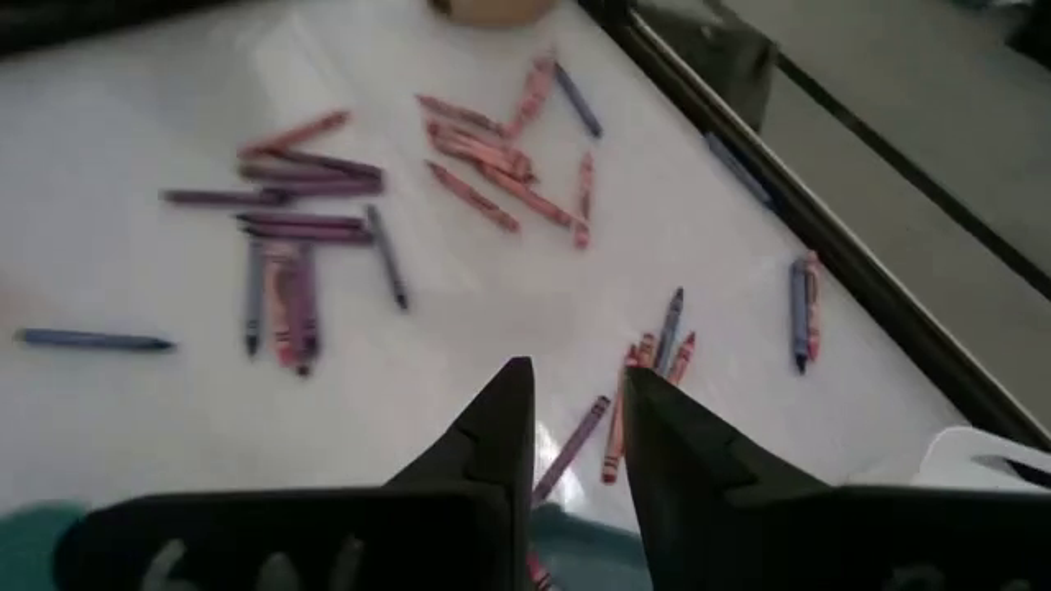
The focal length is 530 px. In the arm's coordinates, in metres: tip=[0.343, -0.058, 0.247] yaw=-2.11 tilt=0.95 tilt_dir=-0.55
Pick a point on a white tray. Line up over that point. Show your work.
White tray: at (986, 460)
Spot straight below the gripper: (543, 552)
Offset right in the image ~ 0.234 m
Offset up in the image ~ 0.039 m
Image right, in the arm's axes = (cos(yaw), sin(yaw)) = (cos(-2.11), sin(-2.11)) = (-0.513, -0.858)
Image up, in the arm's axes = (-sin(yaw), cos(yaw)) = (0.858, -0.513)
Move = offset right * image right + offset up * image up = 0.234 * (-0.513, -0.858) + 0.039 * (0.858, -0.513) = (-0.087, -0.221) m
New position = tip + move = (0.343, -0.058) + (-0.087, -0.221) = (0.256, -0.279) m
Length of the move = sqrt((-0.087)**2 + (-0.221)**2) = 0.238 m
Lined up before moving (within 0.02 m)? 0.238 >= 0.02, so no
